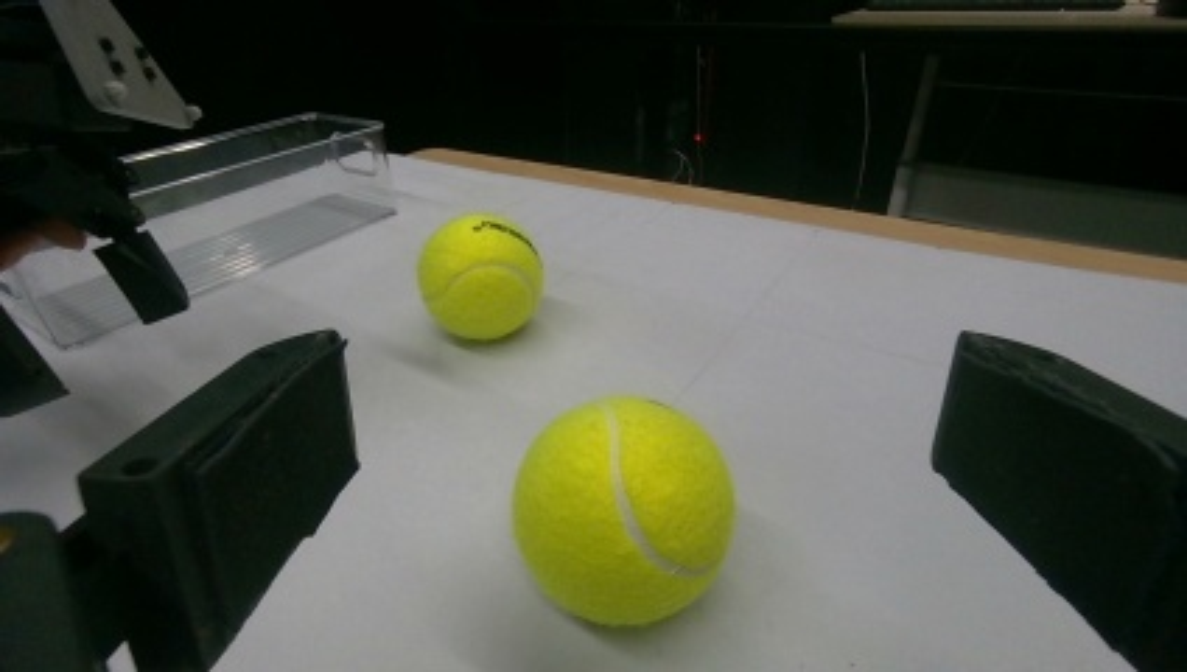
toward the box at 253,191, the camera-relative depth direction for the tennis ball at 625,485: farther
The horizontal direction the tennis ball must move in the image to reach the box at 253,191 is left.
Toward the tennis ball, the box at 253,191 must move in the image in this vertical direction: down.
